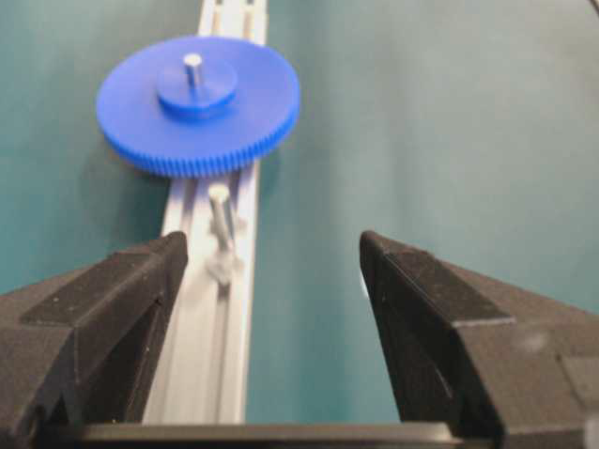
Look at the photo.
The z-distance from the camera to the large gear at (198, 103) is 428 millimeters.
The nearer to the camera, of the spot at pixel (126, 266) and the spot at pixel (41, 308), is the spot at pixel (41, 308).
In the depth comparison of the spot at pixel (492, 423) and the spot at pixel (521, 262), the closer one is the spot at pixel (492, 423).
The z-distance from the camera to the spot at pixel (211, 322) is 355 millimeters.
The spot at pixel (138, 343) has a depth from the camera of 135 millimeters.
From the viewpoint of this photo, the spot at pixel (564, 37) is 589 millimeters away.
